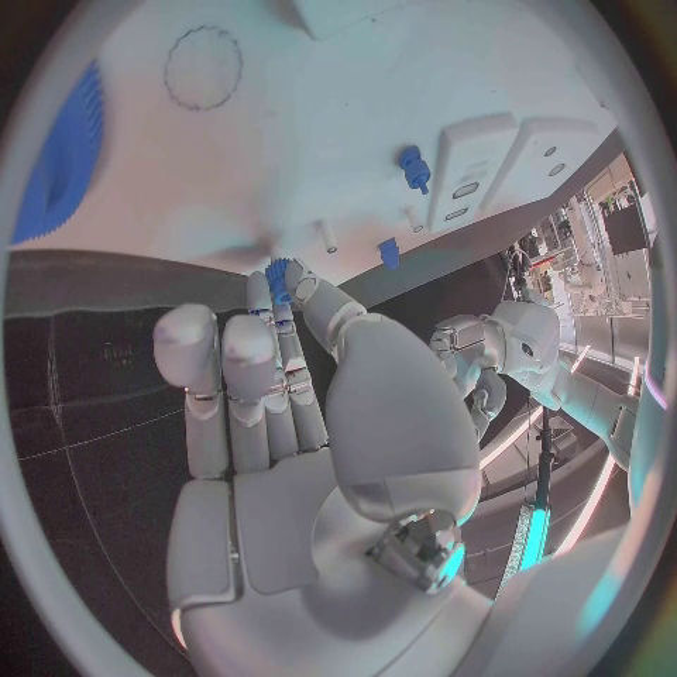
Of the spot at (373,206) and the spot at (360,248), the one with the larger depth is the spot at (360,248).
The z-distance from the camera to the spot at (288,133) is 6 cm.
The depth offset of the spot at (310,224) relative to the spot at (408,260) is -15 cm.
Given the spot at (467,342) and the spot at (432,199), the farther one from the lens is the spot at (467,342).
